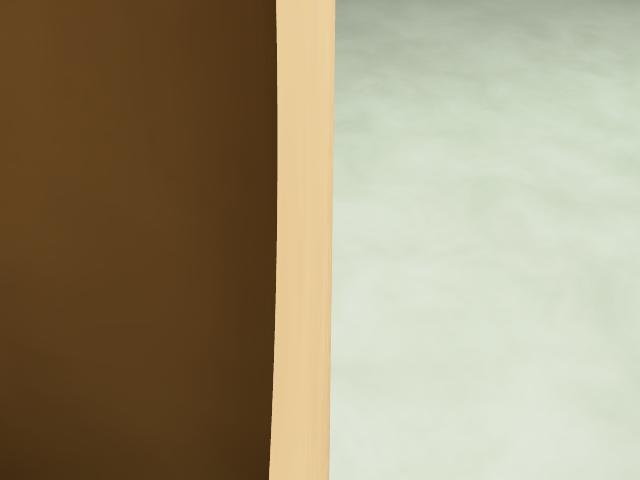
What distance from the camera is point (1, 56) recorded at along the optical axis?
0.636m

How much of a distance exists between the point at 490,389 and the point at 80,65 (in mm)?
1255

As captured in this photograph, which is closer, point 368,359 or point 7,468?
point 7,468

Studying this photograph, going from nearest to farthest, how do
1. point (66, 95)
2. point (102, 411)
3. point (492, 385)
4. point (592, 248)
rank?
point (66, 95), point (102, 411), point (492, 385), point (592, 248)

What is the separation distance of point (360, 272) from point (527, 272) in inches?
20.13

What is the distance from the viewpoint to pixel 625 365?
62.17 inches

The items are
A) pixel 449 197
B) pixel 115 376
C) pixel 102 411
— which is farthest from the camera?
pixel 449 197

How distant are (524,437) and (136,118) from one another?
1.182 meters

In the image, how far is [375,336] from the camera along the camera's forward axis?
165.6 cm

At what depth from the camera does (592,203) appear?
2.098 m

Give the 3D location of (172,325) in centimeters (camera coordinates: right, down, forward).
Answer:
(-22.5, 13.0, 91.7)

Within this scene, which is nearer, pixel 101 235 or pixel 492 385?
pixel 101 235

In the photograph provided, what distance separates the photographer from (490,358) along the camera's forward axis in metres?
1.598

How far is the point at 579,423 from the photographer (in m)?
1.451

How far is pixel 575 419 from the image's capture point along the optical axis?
1.459 metres

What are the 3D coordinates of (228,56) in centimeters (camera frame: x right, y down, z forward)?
(-9.6, -19.2, 62.9)

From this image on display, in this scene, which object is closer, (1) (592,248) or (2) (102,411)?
(2) (102,411)

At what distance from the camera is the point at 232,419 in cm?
108.5

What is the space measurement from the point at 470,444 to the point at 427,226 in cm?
79.5

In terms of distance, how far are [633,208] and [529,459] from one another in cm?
110.4

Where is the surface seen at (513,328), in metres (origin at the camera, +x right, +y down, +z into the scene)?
(0.539, 0.247, 1.675)

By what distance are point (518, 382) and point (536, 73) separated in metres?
1.821

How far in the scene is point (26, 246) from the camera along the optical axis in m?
0.817
